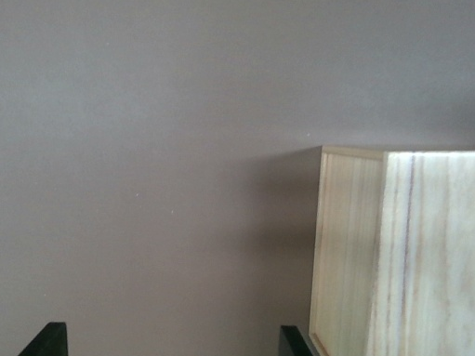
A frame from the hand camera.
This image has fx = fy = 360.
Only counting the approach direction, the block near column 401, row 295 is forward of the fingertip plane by 10.0 inches.
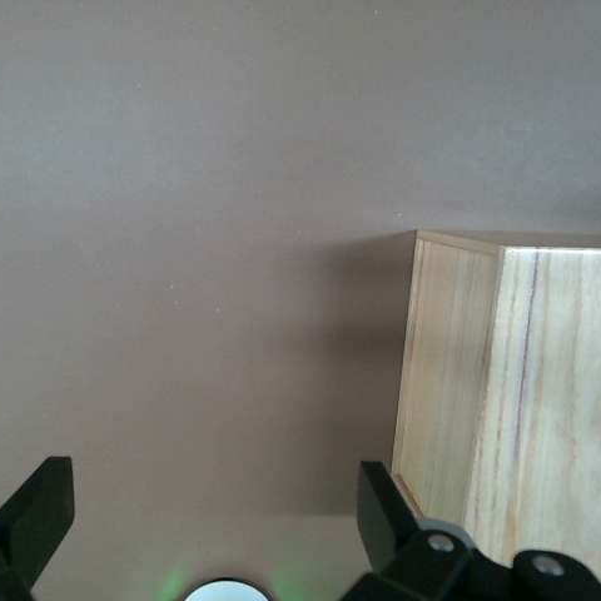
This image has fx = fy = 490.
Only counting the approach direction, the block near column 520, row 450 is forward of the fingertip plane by 10.8 inches.
